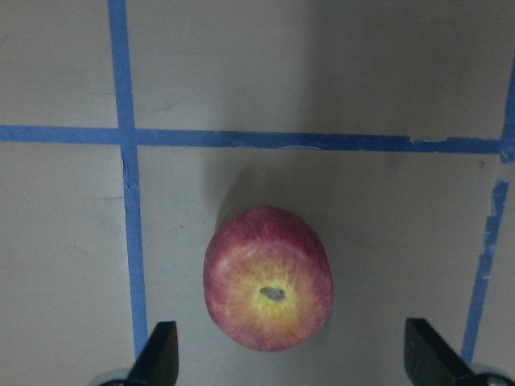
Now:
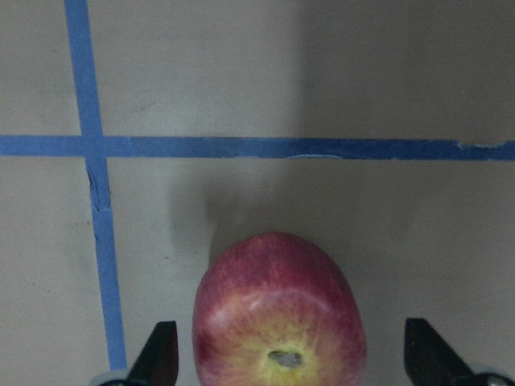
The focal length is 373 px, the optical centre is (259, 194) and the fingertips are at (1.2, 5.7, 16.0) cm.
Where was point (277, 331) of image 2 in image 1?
[266, 271]
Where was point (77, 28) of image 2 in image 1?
[119, 45]
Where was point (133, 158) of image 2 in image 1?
[158, 146]
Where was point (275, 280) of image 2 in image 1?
[266, 235]
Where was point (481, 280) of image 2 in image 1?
[429, 248]
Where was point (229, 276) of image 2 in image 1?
[232, 234]
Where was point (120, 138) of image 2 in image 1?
[148, 131]
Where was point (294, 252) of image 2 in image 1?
[281, 218]
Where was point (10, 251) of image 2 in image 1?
[56, 219]
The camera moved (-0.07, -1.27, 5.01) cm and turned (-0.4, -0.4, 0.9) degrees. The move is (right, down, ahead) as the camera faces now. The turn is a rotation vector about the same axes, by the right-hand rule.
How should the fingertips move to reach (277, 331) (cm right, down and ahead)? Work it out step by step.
Same point in image 1: (266, 271)
Lens distortion: small
With the camera's turn undone = (266, 271) rotated by (0.4, 0.4, -0.9) degrees = (270, 268)
Disparity in y = 268 - 331 = -63 px
Pixels from centre = 268 - 194 = 74 px
Depth = (focal length * move down - pixels from centre * move ahead) / disparity = (373 * (-1.27) - 74 * 5.01) / (-63) = (-473.71 - 370.74) / (-63) = -844.45 / (-63) = 13.4 cm
Right of the camera = (x - centre x) * depth / focal length = (277 - 259) * 13.4 / 373 = 0.6 cm
Down from the camera = (y - centre y) * depth / focal length = (331 - 194) * 13.4 / 373 = 4.9 cm
Offset = (right, down, depth) - fingertips = (0.6, 4.9, 13.4) - (1.2, 5.7, 16.0) = (-0.6, -0.8, -2.6) cm
Between the fingers? maybe
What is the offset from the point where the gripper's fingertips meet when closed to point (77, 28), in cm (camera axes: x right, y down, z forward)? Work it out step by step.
Same point in image 1: (119, 45)
Lens distortion: small
With the camera's turn undone = (119, 45) rotated by (0.4, 0.4, -0.9) degrees = (119, 45)
Disparity in x = 119 - 77 = 42 px
Pixels from centre = 119 - 259 = -140 px
Depth = (focal length * move right - pixels from centre * move ahead) / disparity = (373 * (-0.07) - (-140) * 5.01) / 42 = (-26.11 - (-701.4)) / 42 = 675.29 / 42 = 16.1 cm
Right of the camera = (x - centre x) * depth / focal length = (77 - 259) * 16.1 / 373 = -7.9 cm
Down from the camera = (y - centre y) * depth / focal length = (28 - 194) * 16.1 / 373 = -7.2 cm
Offset = (right, down, depth) - fingertips = (-7.9, -7.2, 16.1) - (1.2, 5.7, 16.0) = (-9.1, -12.9, 0.1) cm
Between the fingers? no
